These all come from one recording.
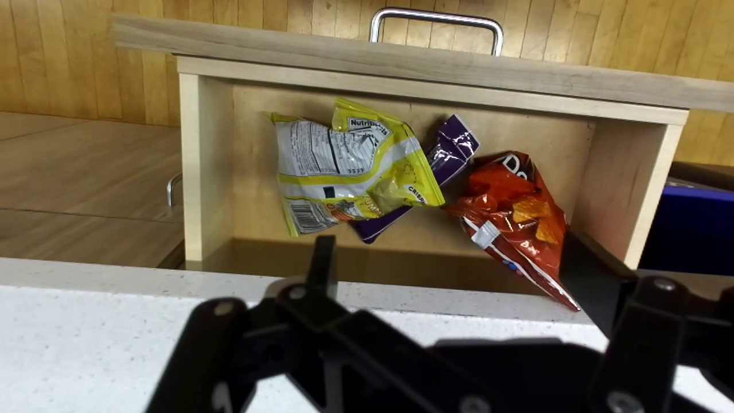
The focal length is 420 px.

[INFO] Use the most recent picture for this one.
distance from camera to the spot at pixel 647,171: 32.3 cm
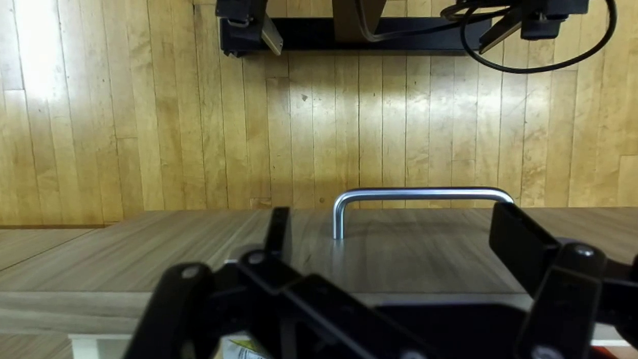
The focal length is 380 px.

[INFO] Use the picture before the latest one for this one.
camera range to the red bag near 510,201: 35.6 cm
